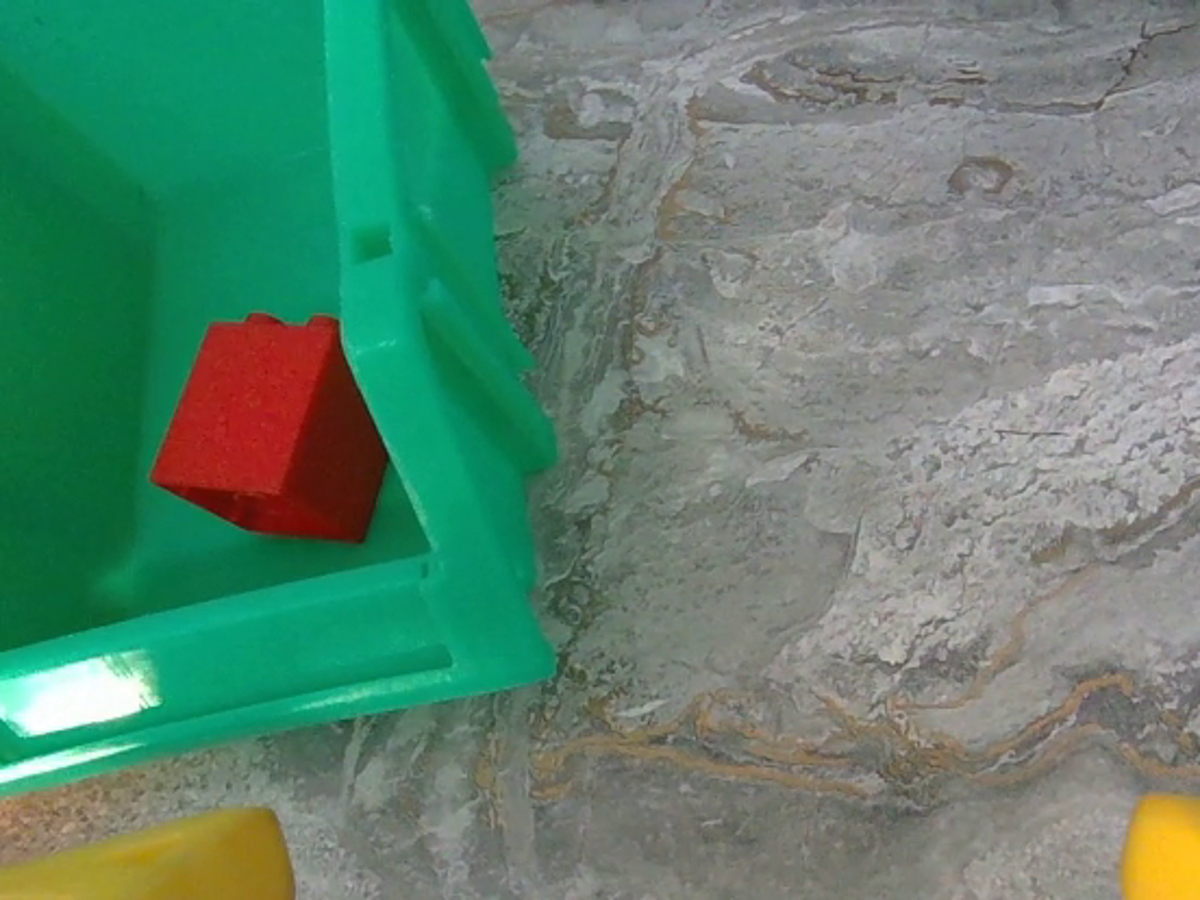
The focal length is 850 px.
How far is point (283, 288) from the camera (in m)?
0.224
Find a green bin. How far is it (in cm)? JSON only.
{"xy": [435, 438], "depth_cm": 12.6}
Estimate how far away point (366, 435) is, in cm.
19.0
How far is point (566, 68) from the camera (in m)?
0.236
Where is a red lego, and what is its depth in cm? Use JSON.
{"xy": [275, 427], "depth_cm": 17.1}
